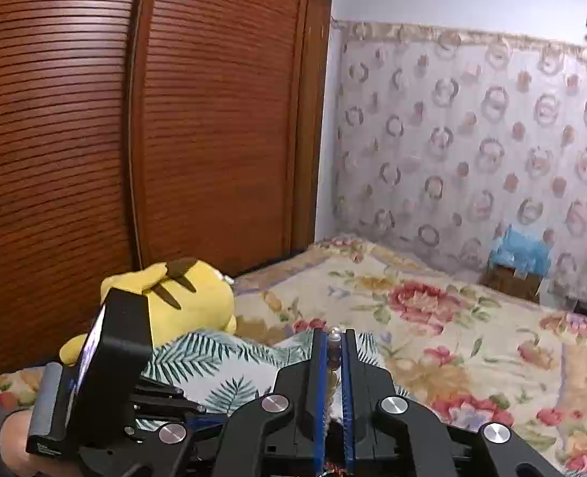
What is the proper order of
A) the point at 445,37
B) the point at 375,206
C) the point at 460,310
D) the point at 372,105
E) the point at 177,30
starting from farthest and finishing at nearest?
the point at 375,206, the point at 372,105, the point at 445,37, the point at 460,310, the point at 177,30

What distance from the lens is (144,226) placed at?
92.8 cm

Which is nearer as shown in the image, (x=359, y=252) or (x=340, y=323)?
(x=340, y=323)

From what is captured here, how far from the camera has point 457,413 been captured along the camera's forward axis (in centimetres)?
61.9

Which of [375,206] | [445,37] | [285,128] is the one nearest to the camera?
[285,128]

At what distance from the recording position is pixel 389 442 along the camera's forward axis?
66 mm

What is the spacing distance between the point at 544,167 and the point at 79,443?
82.62 inches

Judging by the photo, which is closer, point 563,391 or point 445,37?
point 563,391

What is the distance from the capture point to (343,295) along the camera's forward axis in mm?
1160

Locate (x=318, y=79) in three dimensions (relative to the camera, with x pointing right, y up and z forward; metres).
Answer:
(0.142, 1.077, 2.030)

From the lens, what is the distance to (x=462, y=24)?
59.92 inches

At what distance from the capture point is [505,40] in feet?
4.508

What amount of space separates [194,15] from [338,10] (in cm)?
167.9

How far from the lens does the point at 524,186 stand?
155.7 cm

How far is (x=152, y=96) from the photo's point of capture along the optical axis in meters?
0.832

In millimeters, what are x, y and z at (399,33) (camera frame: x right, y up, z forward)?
(646, 1374, 1784)

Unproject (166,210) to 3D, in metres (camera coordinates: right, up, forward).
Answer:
(-0.401, 0.090, 0.981)

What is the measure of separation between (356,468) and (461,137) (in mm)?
2052

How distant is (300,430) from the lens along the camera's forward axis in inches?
2.86

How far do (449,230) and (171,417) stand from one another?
2.019 m

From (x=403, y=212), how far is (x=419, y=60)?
1032 mm

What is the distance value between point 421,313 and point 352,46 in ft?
6.204

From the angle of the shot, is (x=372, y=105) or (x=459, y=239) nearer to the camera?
(x=459, y=239)
